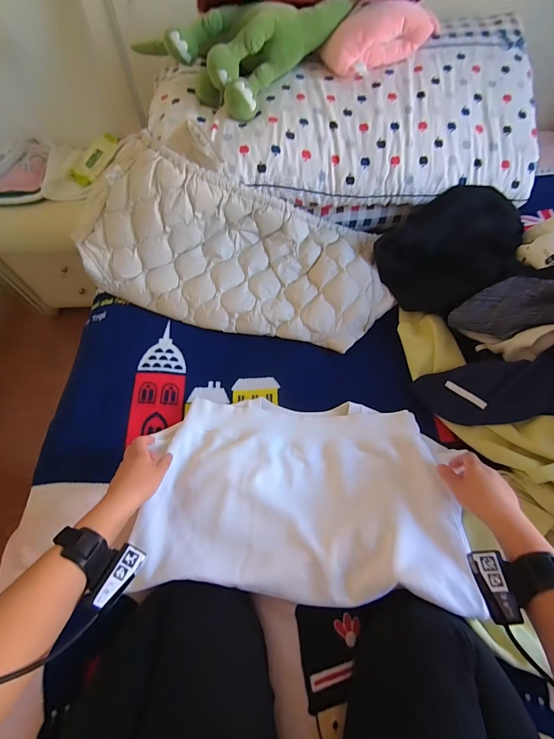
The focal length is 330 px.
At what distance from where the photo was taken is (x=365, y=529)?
20.38 inches

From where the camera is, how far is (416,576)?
46.9 cm

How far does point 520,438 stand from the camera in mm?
555

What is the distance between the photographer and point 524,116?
70.9 centimetres

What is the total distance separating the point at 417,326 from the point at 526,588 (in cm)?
47.0

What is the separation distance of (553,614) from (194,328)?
696 millimetres

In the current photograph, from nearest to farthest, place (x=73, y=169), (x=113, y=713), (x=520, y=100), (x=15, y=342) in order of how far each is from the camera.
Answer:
(x=113, y=713) < (x=520, y=100) < (x=73, y=169) < (x=15, y=342)

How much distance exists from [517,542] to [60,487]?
670 mm

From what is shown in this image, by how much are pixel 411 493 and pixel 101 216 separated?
808mm

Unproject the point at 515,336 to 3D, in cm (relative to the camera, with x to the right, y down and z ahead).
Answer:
(42.8, -5.8, 59.9)

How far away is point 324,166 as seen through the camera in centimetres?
69.0

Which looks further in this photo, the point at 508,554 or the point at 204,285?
the point at 204,285

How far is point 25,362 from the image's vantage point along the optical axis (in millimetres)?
1361

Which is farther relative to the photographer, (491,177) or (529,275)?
(491,177)

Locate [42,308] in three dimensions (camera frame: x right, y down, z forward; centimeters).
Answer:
(-95.9, -24.9, 136.7)

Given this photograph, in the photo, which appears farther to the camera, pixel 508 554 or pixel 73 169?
pixel 73 169

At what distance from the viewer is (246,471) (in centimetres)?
55.7

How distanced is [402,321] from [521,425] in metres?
0.291

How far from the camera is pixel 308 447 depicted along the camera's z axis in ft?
2.008

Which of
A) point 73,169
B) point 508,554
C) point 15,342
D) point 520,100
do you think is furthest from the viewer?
point 15,342

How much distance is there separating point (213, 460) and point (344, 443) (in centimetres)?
23.8

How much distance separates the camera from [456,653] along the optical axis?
0.413 m

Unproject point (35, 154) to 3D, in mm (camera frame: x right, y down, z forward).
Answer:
(-812, -723, 1125)
